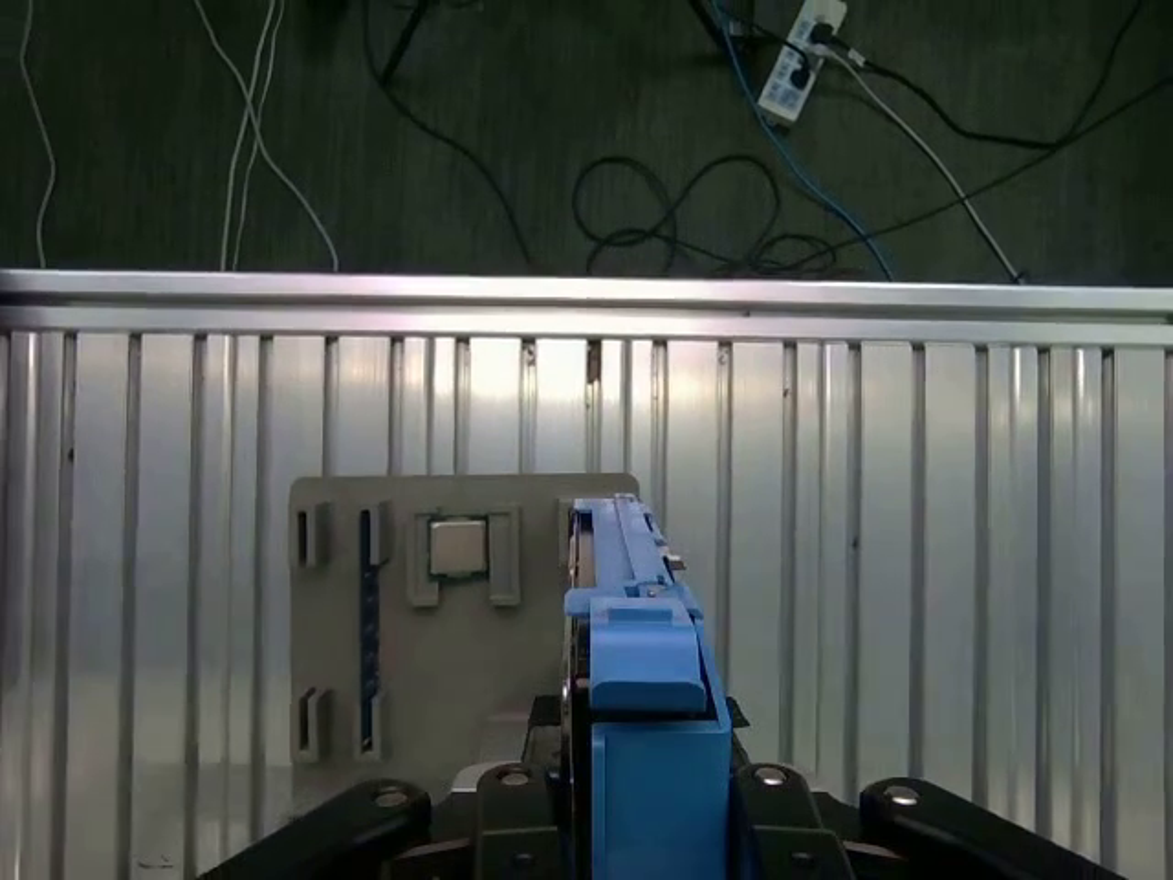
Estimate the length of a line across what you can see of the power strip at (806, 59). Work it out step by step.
Physical size ≈ 7.8 cm
Edge pixels: (781, 48), (821, 66)
Size in the image = sqrt((821 - 781)^2 + (66 - 48)^2) = 44 px
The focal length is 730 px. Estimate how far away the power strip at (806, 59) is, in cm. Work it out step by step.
Distance = focal length * physical size / size in the image = 730 * 7.8 / 44 = 129.4 cm
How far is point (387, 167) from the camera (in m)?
1.295
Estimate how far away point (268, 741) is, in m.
0.436
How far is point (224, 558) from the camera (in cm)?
44.0
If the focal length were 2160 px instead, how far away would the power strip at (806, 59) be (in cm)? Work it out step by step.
Distance = focal length * physical size / size in the image = 2160 * 7.8 / 44 = 382.9 cm
